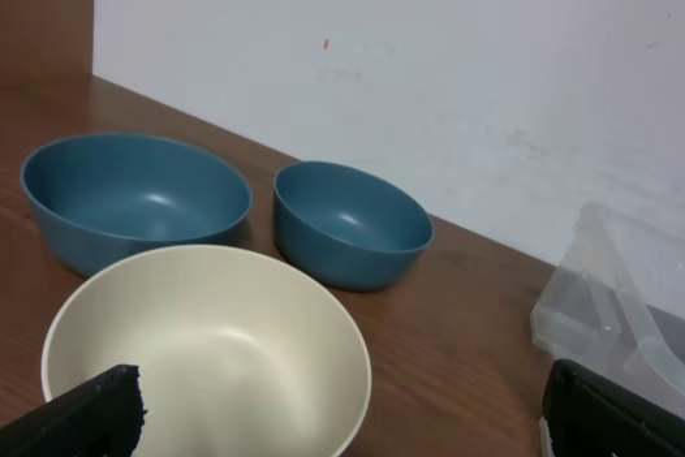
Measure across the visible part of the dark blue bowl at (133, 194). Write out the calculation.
Actual size ~ 16.0 cm
Edges: (35, 217), (235, 169)
Size in pixels = sqrt((235 - 35)**2 + (217 - 169)**2) = 206 px
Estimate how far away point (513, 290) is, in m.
0.506
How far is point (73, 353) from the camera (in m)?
0.220
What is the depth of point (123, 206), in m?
0.393
